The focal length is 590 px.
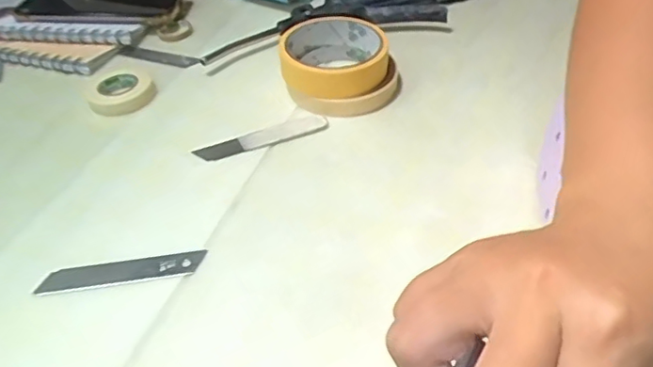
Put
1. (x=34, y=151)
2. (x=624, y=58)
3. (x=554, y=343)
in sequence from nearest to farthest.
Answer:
1. (x=554, y=343)
2. (x=624, y=58)
3. (x=34, y=151)

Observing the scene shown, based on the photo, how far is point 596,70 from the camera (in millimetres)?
274

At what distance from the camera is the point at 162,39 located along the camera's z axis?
1.867ft

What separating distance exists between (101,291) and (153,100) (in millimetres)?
192

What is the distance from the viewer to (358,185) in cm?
41.5

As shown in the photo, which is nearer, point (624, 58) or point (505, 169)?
point (624, 58)

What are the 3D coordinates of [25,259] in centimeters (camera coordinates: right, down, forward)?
(-19.5, 4.9, 38.1)

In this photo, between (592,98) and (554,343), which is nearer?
(554,343)

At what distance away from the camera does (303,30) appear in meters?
0.494

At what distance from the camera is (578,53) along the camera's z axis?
29.6 cm

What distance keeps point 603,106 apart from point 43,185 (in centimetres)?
37.4

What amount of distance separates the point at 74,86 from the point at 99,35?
62mm

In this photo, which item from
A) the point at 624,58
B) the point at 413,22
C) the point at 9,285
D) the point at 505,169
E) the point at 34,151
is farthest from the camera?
the point at 413,22

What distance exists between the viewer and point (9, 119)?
19.69 inches

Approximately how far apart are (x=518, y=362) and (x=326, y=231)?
23.9 centimetres

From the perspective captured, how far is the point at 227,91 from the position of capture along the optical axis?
0.508m

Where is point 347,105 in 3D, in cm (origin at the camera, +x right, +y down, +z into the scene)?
(1.7, -6.2, 46.8)

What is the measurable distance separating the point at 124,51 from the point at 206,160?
18.9cm

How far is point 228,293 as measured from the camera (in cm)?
36.3

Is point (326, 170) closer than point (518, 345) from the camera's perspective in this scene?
No

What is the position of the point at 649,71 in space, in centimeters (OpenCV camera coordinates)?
(14.1, -4.9, 25.6)

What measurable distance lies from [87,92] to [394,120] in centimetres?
26.9

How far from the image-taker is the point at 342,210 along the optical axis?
0.402 metres
